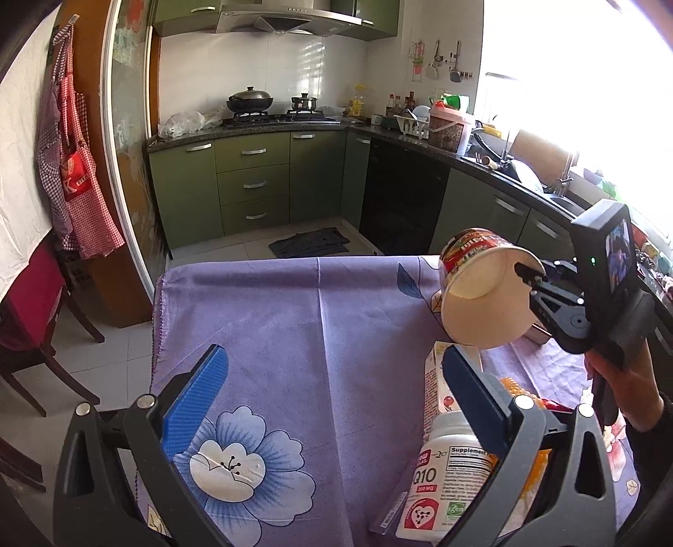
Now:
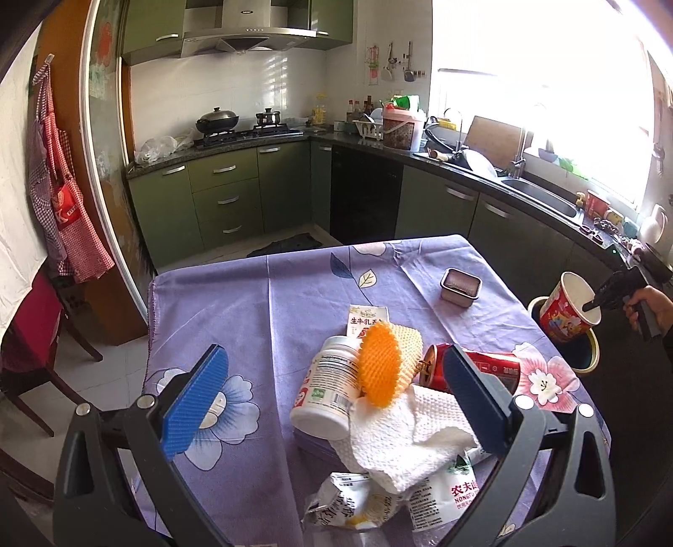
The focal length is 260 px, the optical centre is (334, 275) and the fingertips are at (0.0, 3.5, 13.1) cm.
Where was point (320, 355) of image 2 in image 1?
[447, 445]
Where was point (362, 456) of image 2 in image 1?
out of view
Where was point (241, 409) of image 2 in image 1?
[287, 481]
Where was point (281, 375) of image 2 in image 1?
[344, 436]
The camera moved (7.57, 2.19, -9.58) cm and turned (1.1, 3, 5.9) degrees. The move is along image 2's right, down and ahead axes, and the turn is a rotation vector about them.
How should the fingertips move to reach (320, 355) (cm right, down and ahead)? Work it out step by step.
Same point in image 1: (447, 445)
Lens distortion: too large to triangulate
Depth ≈ 20.6 cm
Right of the camera ≈ -1.1 cm
Down from the camera ≈ 6.5 cm
Offset = (right, down, depth) - fingertips = (-1.1, 6.5, 20.6) - (0.0, 3.5, 13.1) = (-1.1, 3.0, 7.5) cm
Between the fingers? no
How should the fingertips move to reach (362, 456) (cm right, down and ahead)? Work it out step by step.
Same point in image 1: out of view, so can't triangulate
Depth ≈ 15.3 cm
Right of the camera ≈ 2.1 cm
Down from the camera ≈ 13.0 cm
Offset = (right, down, depth) - fingertips = (2.1, 13.0, 15.3) - (0.0, 3.5, 13.1) = (2.1, 9.5, 2.2) cm
Between the fingers? no
